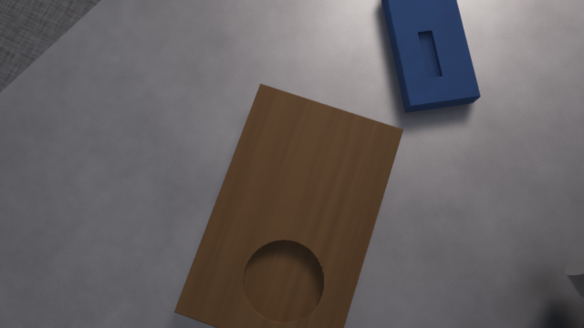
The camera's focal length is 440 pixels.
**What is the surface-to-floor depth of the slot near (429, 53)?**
Around 0.3 centimetres

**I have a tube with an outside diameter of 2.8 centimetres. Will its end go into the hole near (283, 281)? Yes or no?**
Yes

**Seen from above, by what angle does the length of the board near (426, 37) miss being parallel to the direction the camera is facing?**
Around 8°

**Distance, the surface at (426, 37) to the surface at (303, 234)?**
Around 15.0 centimetres

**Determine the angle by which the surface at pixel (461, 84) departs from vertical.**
Around 90°

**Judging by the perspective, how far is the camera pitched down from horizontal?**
Around 78°

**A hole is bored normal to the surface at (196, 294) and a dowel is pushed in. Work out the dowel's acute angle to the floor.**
Around 90°

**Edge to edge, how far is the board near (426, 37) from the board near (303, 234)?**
Around 1.6 centimetres

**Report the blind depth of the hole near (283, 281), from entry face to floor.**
Around 0.7 centimetres

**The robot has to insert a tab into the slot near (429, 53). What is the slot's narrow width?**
Around 0.9 centimetres

